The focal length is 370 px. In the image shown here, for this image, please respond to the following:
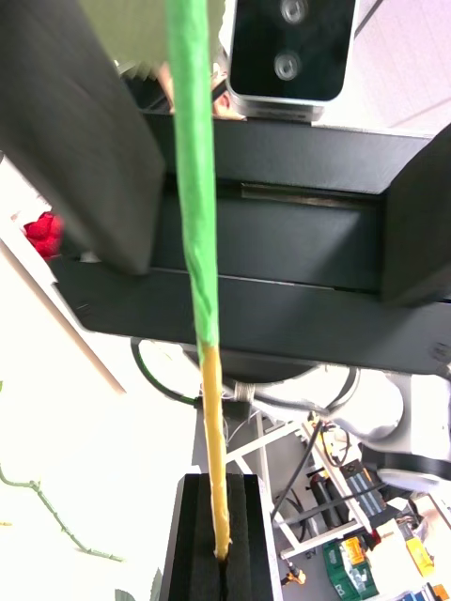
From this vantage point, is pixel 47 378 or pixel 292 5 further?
pixel 47 378

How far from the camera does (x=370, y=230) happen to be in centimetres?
9.8

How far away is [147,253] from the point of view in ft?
0.325

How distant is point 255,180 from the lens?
10.1 centimetres

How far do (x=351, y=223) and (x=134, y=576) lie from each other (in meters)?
0.454

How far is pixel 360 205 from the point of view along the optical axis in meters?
0.100

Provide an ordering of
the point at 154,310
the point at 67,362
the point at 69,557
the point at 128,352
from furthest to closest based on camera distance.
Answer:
1. the point at 128,352
2. the point at 67,362
3. the point at 69,557
4. the point at 154,310

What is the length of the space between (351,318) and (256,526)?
0.183 feet

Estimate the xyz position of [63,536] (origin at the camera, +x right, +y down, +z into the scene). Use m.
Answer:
(-0.149, 0.220, 0.339)

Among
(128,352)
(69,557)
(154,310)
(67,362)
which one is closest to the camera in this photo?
(154,310)

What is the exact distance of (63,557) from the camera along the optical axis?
0.329m

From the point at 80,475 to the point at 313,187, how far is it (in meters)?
0.412

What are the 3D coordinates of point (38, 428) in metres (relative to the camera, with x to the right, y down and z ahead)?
(-0.192, 0.133, 0.378)

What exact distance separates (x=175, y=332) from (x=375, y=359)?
0.051m

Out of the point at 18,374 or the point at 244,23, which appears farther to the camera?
the point at 18,374

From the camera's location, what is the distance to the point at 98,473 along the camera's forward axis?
0.423m

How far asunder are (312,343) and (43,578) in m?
0.348

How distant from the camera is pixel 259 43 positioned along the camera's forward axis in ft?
0.396

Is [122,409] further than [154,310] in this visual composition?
Yes

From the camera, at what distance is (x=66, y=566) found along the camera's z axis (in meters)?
0.326

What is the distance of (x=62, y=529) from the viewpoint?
343mm

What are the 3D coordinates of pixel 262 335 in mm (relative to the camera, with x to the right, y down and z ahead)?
(10, 9, 95)

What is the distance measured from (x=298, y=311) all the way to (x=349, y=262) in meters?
0.019
